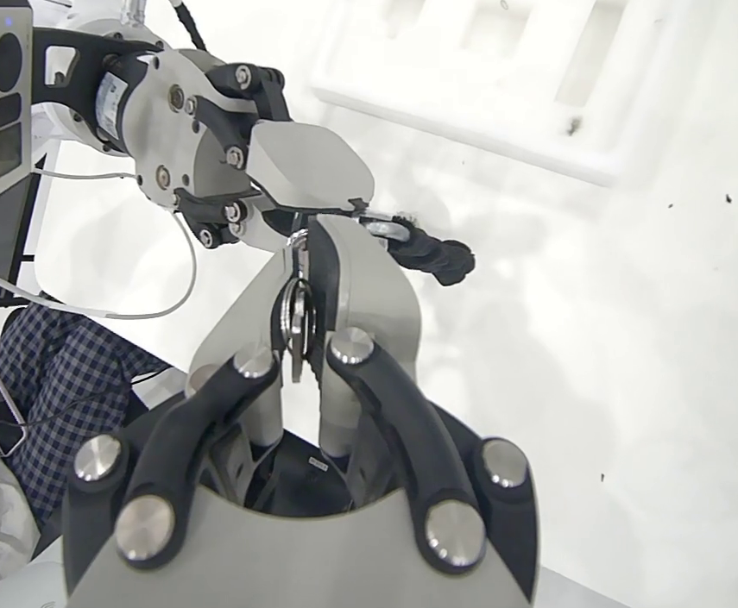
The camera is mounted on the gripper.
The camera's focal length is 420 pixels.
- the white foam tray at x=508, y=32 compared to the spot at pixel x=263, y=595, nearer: spot at pixel x=263, y=595
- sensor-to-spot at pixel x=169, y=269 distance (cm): 51.7
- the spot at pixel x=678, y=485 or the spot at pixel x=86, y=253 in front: spot at pixel x=678, y=485
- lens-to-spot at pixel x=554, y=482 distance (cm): 41.6
